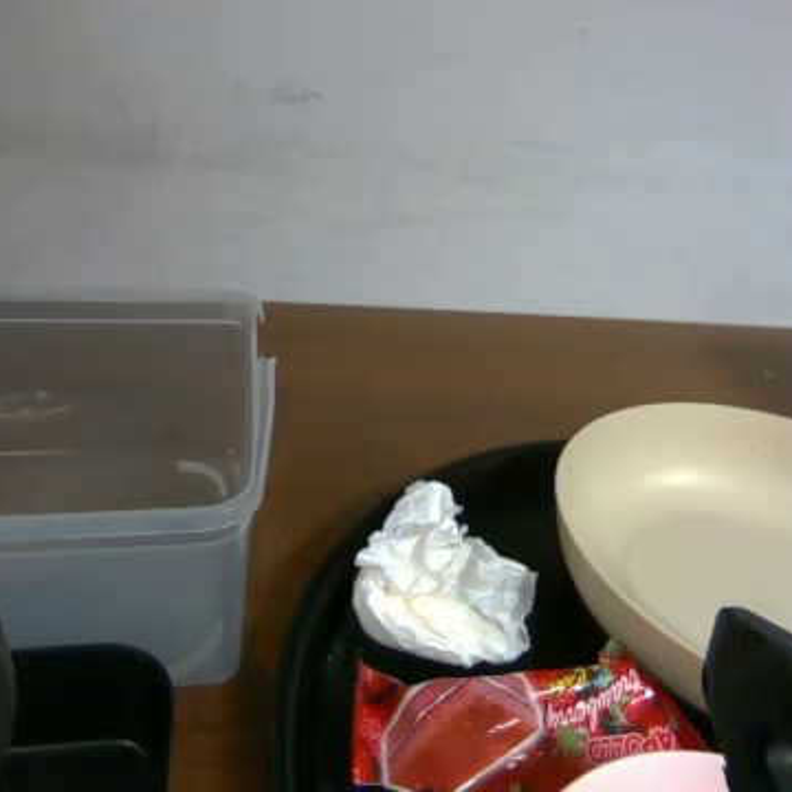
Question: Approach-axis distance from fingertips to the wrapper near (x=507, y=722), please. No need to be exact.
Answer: approx. 10 cm

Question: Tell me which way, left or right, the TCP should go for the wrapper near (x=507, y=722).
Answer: right

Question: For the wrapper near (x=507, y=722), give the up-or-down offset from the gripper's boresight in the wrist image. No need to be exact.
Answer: 13 cm down

